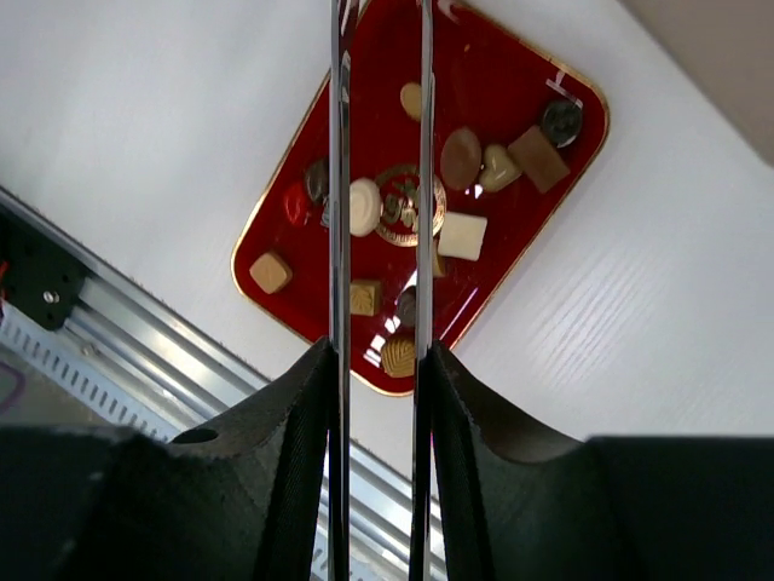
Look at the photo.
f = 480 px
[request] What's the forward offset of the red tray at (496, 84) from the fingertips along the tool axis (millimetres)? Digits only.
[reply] 205
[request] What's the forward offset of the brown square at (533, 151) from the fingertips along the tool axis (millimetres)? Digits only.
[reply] 164
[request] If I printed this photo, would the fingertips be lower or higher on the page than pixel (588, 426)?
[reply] higher
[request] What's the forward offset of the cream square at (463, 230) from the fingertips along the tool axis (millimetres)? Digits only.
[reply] 141
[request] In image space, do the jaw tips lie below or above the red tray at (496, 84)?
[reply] below
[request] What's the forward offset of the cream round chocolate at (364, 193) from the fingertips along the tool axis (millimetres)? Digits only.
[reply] 171
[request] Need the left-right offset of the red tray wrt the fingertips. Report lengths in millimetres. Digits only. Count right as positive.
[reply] 69
